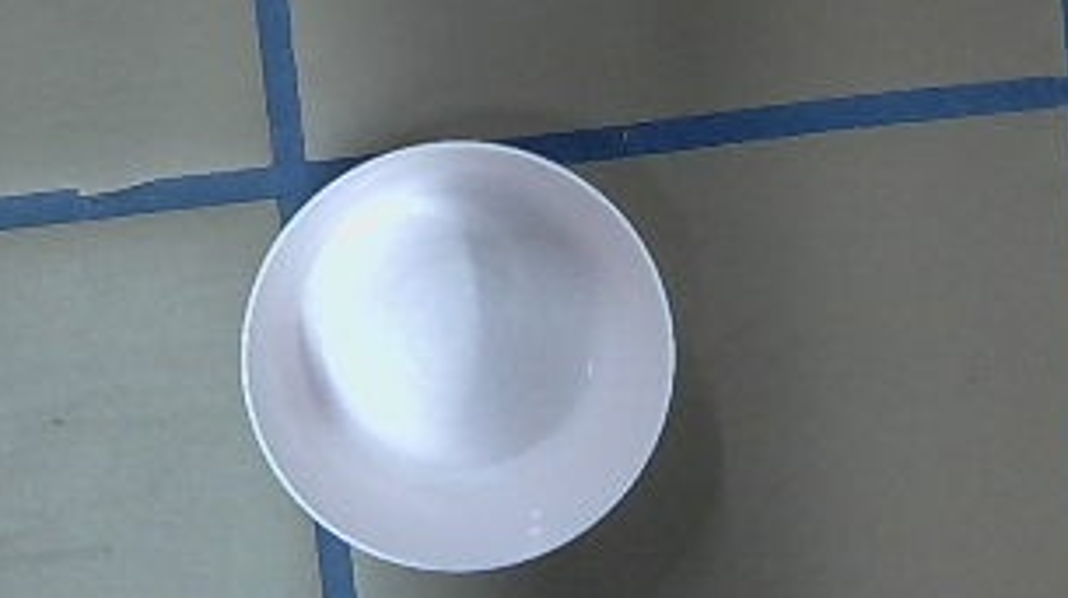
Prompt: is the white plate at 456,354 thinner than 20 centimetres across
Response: Yes.

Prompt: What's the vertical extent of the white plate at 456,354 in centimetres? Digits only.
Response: 3.9

